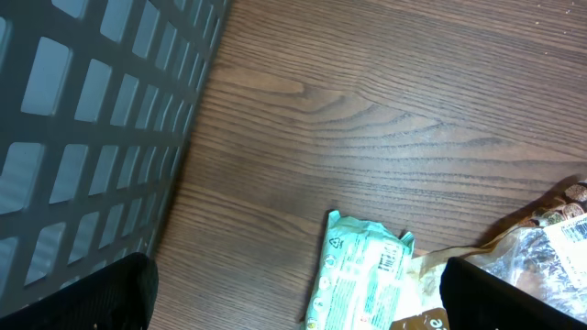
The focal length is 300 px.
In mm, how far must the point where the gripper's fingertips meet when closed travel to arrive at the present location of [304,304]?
216

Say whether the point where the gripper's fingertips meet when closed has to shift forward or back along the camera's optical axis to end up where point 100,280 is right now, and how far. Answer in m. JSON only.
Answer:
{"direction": "back", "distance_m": 0.022}

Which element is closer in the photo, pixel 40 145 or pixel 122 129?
pixel 40 145

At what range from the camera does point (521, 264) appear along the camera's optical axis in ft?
0.785

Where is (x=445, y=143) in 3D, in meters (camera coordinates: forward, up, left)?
(0.273, 0.020, -0.139)

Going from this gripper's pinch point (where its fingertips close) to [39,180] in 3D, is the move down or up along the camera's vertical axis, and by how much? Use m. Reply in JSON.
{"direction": "up", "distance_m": 0.028}

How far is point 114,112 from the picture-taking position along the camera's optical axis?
14.8 centimetres

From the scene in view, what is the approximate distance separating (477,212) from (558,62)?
0.152m

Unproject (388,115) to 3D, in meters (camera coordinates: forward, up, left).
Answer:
(0.276, 0.046, -0.087)

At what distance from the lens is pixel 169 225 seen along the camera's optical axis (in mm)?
293

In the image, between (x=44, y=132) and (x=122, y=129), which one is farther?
(x=122, y=129)

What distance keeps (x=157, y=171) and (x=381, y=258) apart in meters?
0.197

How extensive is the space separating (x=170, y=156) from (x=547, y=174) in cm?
33.4

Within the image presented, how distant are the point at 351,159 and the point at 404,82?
0.279ft

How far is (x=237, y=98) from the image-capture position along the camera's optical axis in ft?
0.936

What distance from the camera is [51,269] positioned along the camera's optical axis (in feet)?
0.446

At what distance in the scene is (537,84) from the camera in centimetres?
26.6

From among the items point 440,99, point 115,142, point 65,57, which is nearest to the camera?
point 65,57

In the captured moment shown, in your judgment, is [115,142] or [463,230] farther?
[463,230]

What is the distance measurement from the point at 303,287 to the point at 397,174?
0.140 meters

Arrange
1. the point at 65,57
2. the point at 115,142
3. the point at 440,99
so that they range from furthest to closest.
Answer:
the point at 440,99, the point at 115,142, the point at 65,57

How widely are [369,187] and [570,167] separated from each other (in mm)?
180

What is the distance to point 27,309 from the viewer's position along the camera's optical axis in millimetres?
60

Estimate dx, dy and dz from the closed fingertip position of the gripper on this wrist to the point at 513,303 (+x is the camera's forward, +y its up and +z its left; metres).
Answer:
(-0.029, 0.003, -0.050)

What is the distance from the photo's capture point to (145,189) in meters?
0.216

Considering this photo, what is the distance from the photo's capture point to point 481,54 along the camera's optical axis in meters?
0.269

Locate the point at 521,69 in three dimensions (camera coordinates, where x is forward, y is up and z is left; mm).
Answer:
(267, 87, -205)
